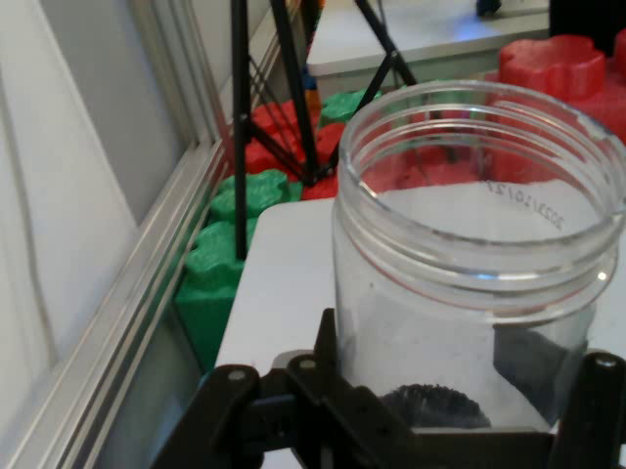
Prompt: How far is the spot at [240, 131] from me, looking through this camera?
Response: About 29.3 in.

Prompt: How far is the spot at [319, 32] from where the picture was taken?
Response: About 56.6 in.

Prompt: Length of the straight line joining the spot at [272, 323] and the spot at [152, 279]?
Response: About 8.7 in.

